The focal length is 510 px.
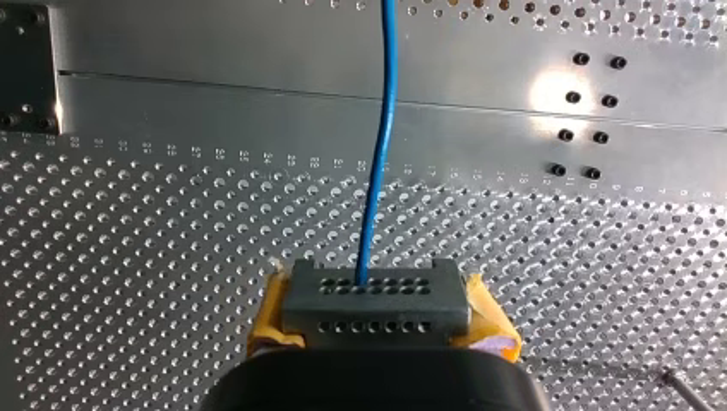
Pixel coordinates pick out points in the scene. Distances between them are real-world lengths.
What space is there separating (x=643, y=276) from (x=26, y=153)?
1.804 ft

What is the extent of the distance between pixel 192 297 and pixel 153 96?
180 millimetres

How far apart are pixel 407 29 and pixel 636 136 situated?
21.1cm

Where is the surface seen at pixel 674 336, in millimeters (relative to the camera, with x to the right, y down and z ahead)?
(294, 111, 492)

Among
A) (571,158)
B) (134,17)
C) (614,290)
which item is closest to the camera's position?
(134,17)

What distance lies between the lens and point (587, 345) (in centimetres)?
49.6

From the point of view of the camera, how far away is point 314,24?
1.328 ft

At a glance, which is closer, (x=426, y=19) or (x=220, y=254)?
(x=426, y=19)

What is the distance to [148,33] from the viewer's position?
40.6 centimetres

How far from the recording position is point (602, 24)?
406mm

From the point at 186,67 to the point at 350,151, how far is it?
0.483 ft

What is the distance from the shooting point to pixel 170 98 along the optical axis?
421 mm

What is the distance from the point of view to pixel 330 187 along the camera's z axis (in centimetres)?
44.5

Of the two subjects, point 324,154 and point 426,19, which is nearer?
point 426,19

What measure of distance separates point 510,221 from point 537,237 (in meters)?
0.029

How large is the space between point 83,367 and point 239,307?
166 millimetres

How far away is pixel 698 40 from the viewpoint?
0.410 metres

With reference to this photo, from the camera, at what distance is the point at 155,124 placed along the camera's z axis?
42.8cm

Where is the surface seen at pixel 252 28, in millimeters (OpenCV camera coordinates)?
(-88, -150, 405)

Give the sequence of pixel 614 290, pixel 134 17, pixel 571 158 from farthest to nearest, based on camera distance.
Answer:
1. pixel 614 290
2. pixel 571 158
3. pixel 134 17

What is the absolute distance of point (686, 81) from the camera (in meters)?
0.419

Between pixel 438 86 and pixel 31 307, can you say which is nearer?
pixel 438 86

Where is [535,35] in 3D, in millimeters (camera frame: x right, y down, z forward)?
(134, -146, 408)
